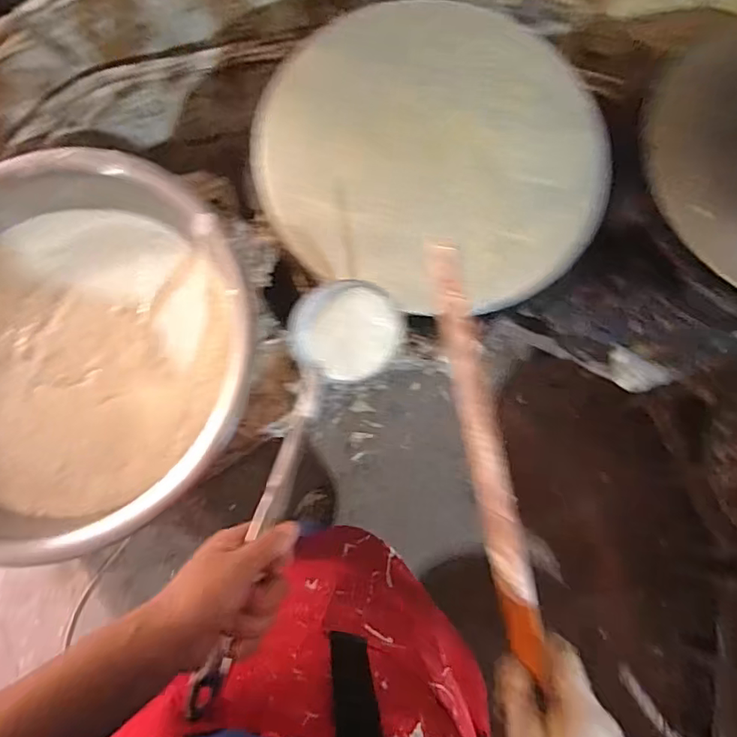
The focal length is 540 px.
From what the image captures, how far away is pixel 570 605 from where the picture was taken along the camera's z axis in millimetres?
1319

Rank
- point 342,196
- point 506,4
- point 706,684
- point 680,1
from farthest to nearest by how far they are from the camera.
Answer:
point 706,684 → point 506,4 → point 680,1 → point 342,196

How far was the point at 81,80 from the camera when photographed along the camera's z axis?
2.669 ft

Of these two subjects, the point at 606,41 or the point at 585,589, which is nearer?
the point at 606,41

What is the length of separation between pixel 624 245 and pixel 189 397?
62.6 cm

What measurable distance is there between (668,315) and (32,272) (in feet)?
2.882

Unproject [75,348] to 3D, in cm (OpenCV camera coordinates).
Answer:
(-40.4, -2.8, 74.0)

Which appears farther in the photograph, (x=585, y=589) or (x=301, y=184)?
(x=585, y=589)

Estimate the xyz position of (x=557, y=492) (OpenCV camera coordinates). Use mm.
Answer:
(489, 321, 1406)

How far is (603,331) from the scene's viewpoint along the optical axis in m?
0.873

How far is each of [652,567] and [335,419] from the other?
0.901 m

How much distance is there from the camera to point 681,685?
1.296 meters

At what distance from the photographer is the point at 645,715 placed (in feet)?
4.315

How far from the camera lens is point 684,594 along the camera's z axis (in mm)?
1311

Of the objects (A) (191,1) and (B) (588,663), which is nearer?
(A) (191,1)

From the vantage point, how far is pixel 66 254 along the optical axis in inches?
29.89

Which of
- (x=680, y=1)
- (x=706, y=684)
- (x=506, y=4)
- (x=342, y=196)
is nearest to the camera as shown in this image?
(x=342, y=196)

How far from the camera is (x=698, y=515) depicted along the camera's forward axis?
1.262m

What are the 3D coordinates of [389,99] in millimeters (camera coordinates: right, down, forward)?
(24, -304, 602)

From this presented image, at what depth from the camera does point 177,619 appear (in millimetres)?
342

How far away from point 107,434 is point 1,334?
202mm

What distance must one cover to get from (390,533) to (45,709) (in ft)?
3.691

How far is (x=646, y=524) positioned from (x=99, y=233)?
4.653 ft
